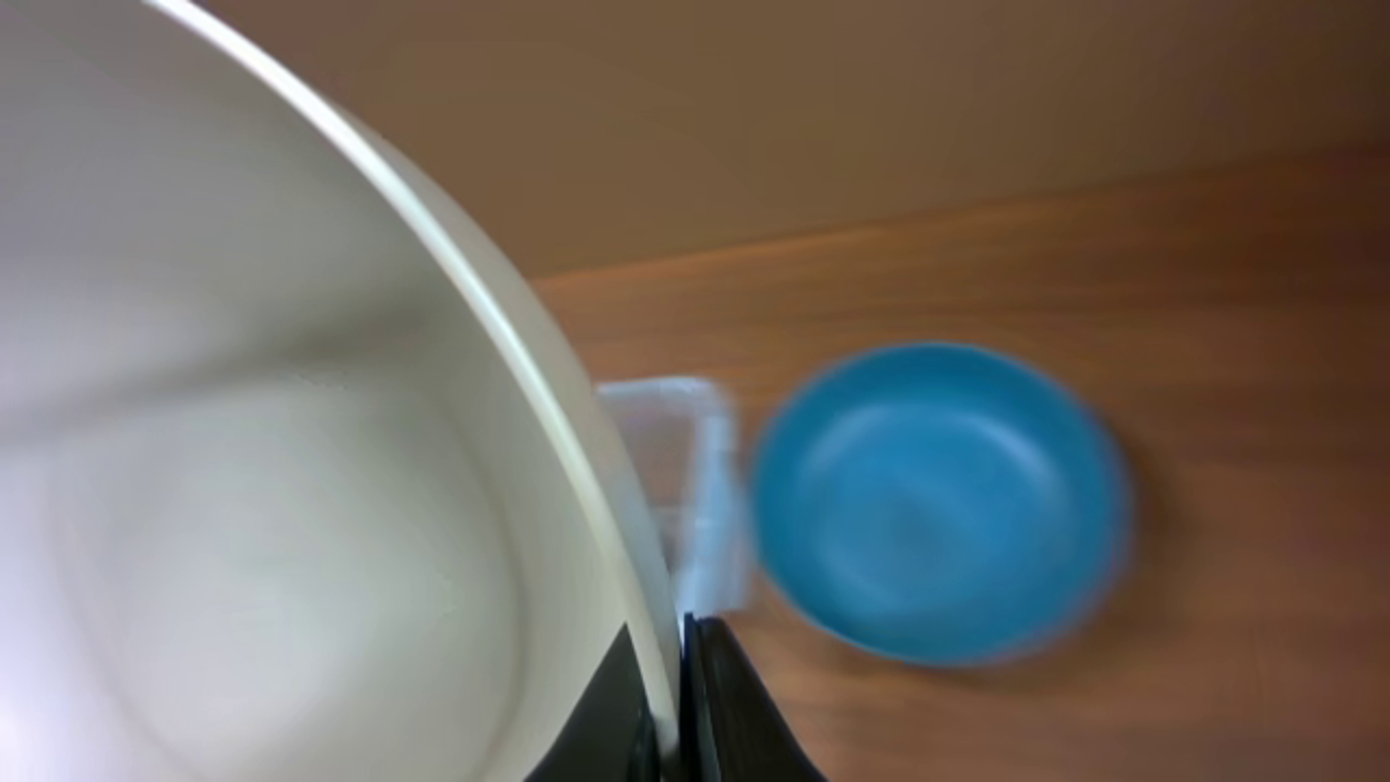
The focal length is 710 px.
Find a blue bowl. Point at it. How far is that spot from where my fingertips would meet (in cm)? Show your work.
Where the fingertips would meet: at (687, 647), depth ≈ 9.5 cm
Blue bowl: at (943, 489), depth ≈ 44.0 cm
Forward = object depth − fingertip depth = 44.0 − 9.5 = 34.5 cm
Right of the fingertips ≈ 16.0 cm
Down from the fingertips ≈ 2.9 cm
Total distance = √(forward² + right² + down²) = √(34.5² + 16.0² + 2.9²) = 38.1 cm
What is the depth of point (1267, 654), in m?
0.342
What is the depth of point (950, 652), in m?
0.386
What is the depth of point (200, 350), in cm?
13.1
